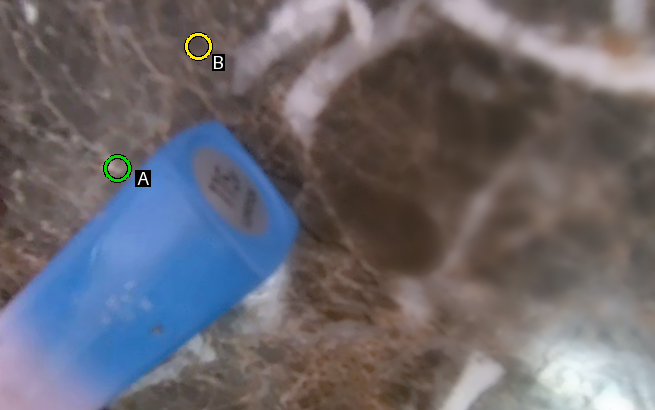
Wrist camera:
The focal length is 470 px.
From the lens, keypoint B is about 6.8 cm away.
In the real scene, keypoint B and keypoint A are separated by 2.3 cm, point to point.
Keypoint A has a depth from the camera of 7.6 cm.
